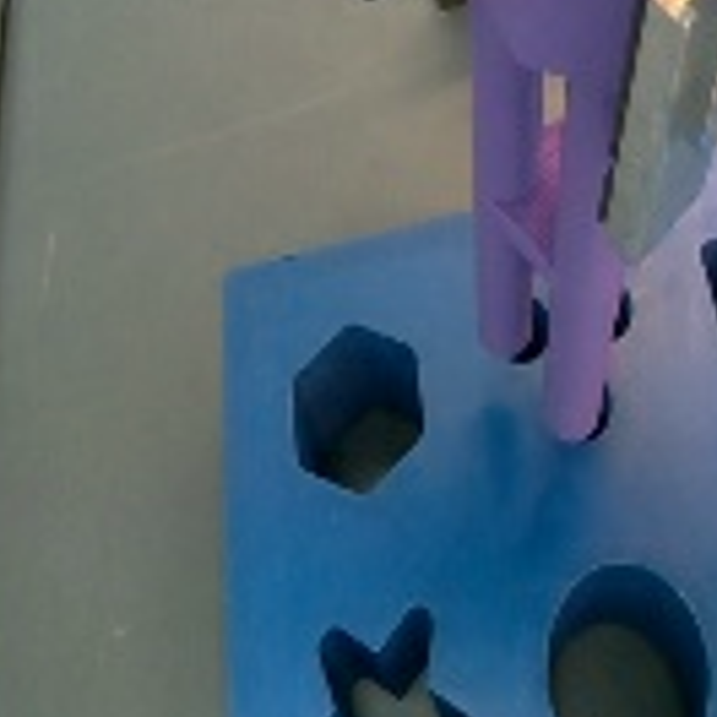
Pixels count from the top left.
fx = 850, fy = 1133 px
Out of the spot at (13, 247) and the spot at (638, 312), the one further from the camera is the spot at (13, 247).
Out of the spot at (491, 258) and the spot at (214, 458), the one further from the camera is the spot at (214, 458).
Out of the spot at (78, 486) and the spot at (697, 377), the one further from the camera is the spot at (78, 486).
The distance between the lens and the spot at (154, 127) is three hundred ninety millimetres.
The distance separating the spot at (154, 127) and the spot at (13, 247) is roughly seventy millimetres.
